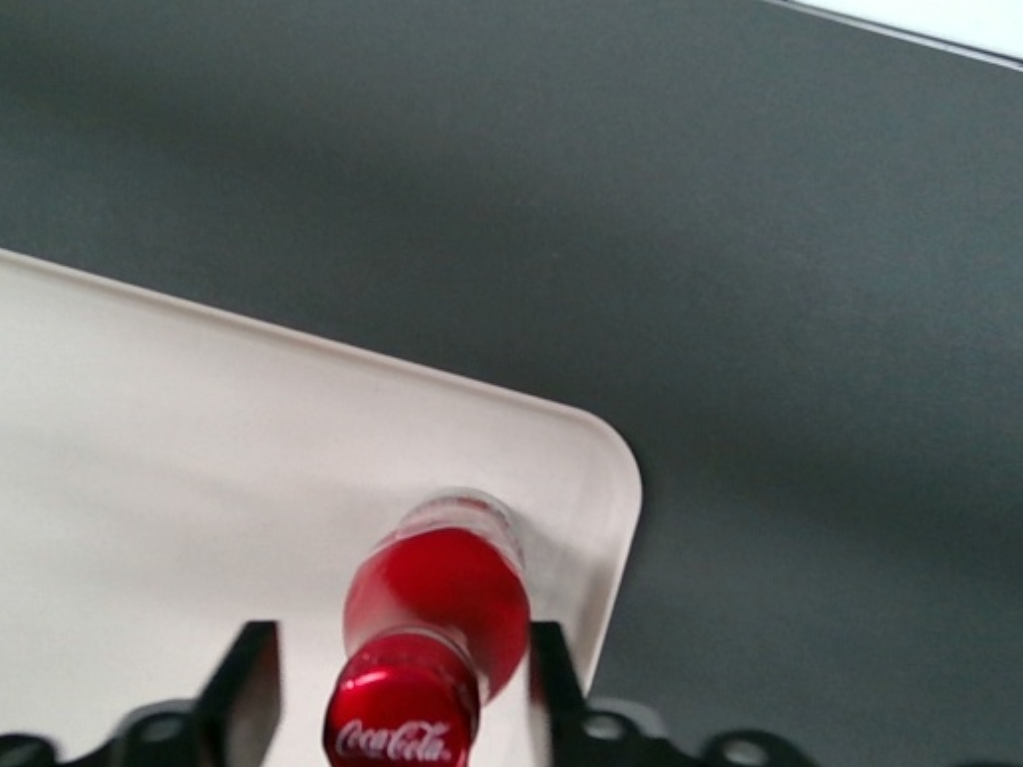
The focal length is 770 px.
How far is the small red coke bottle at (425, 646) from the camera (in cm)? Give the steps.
Actual span: about 4.3 cm
Endpoints: (344, 606), (504, 686)
Span in pixels = sqrt((504 - 344)^2 + (686 - 606)^2) = 179 px
Distance from the camera = focal length * actual span / span in pixels = 770 * 4.3 / 179 = 18.5 cm
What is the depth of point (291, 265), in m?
0.326
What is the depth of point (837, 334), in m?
0.312
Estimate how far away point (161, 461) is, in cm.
32.7
